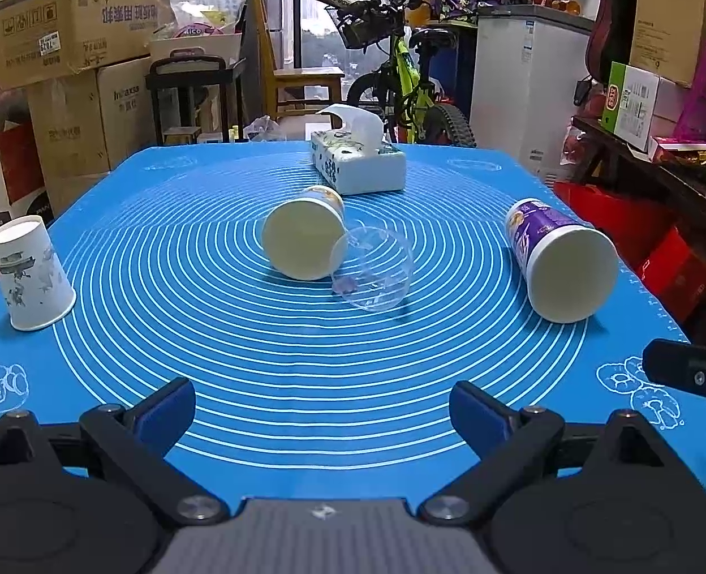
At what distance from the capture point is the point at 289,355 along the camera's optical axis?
28.7 cm

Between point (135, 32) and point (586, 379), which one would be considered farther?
point (135, 32)

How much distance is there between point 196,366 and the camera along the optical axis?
271 millimetres

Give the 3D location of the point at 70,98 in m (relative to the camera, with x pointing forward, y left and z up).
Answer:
(0.738, 0.636, 0.432)

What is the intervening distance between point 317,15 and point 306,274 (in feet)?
10.06

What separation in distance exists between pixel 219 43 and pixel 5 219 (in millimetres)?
716

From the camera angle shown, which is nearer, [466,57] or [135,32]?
[135,32]

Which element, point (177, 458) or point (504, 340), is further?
point (504, 340)

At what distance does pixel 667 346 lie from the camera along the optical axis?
5.62 inches

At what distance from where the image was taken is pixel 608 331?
0.32 metres

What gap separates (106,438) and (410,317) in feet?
0.89

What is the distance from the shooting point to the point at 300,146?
0.69 m

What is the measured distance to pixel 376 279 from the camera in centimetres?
36.1

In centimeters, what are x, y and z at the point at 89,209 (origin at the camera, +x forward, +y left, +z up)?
(47.9, 34.9, 10.4)

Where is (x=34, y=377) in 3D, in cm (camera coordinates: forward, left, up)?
(24.1, 23.3, -6.8)

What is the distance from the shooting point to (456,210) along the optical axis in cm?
49.8

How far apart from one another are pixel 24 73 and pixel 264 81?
1.34 m

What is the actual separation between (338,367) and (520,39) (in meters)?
1.57

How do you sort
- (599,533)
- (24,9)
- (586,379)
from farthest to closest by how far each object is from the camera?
(24,9) > (586,379) > (599,533)

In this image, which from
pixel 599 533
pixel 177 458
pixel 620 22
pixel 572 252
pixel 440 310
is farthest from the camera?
pixel 620 22

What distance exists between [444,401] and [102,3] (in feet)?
3.23

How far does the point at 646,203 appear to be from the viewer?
0.97 meters

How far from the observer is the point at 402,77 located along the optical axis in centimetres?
137.6
